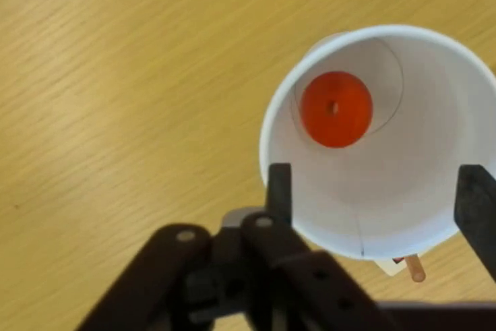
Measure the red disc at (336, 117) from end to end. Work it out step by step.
Real span ≈ 3.9 cm
Edges: (336, 71), (336, 147)
Apparent span = 147 − 71 = 76 px
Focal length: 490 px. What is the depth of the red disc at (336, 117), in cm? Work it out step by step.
Depth = focal length × real span / apparent span = 490 × 3.9 / 76 = 25.1 cm
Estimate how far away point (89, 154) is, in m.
0.294
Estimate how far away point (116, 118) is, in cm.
28.7
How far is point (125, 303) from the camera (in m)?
0.093
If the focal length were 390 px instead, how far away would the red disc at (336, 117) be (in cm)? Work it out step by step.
Depth = focal length × real span / apparent span = 390 × 3.9 / 76 = 20.0 cm
